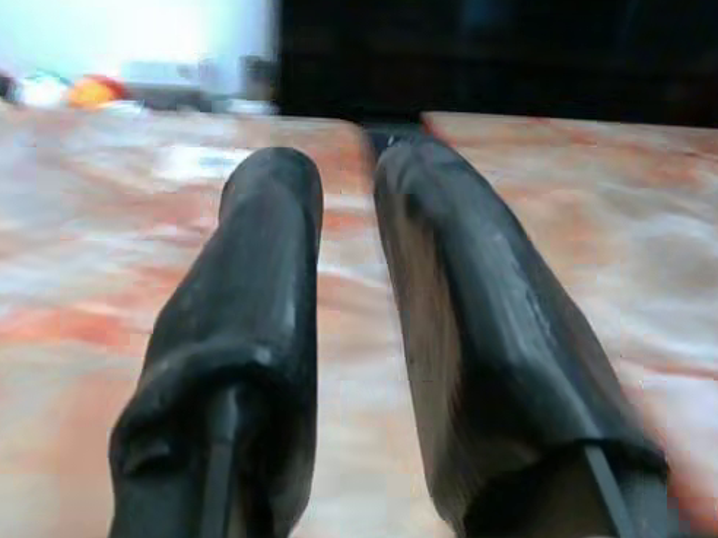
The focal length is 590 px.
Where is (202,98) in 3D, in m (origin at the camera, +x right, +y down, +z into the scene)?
(-0.297, -0.322, 1.090)

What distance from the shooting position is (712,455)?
0.22m

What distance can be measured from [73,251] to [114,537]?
1.087 feet

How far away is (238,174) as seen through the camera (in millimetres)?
91

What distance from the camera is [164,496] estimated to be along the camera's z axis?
0.06 meters

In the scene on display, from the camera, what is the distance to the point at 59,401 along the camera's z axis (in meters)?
0.23

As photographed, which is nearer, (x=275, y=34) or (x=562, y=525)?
(x=562, y=525)

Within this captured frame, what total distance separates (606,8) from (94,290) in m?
0.91

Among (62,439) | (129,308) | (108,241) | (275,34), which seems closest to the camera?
(62,439)

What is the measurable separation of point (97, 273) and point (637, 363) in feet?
0.94

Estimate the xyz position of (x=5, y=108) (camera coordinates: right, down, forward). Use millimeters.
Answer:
(-452, -205, 722)

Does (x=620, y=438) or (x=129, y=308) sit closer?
(x=620, y=438)

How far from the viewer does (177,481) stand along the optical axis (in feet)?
0.21

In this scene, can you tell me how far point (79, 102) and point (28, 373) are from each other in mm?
904

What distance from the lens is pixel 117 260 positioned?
346mm

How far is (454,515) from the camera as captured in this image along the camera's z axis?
7.9cm

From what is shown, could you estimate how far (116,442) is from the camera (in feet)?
0.22

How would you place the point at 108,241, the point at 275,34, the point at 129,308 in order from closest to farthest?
the point at 129,308
the point at 108,241
the point at 275,34

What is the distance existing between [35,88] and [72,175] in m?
0.68

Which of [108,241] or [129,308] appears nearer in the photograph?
[129,308]

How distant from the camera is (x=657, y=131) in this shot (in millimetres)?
789

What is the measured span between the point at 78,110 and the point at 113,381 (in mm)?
602

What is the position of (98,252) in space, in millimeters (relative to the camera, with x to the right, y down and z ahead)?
(-160, -10, 353)
